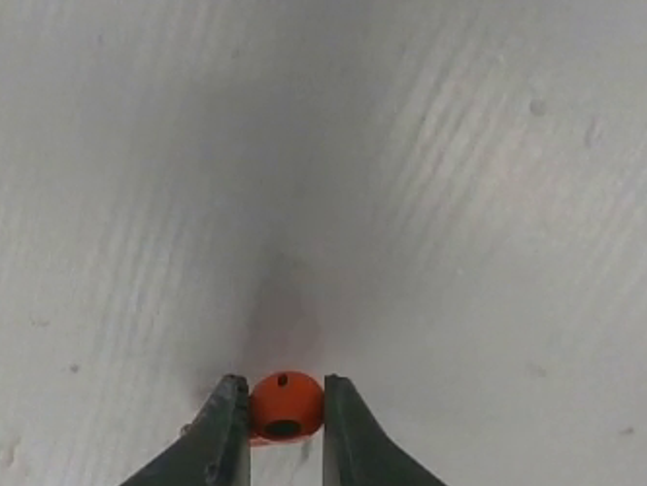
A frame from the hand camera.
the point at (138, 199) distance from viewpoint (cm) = 14.5
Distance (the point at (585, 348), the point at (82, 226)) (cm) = 10.6
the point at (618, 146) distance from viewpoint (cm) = 14.6
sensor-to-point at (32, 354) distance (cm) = 15.5
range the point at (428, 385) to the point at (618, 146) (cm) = 6.0
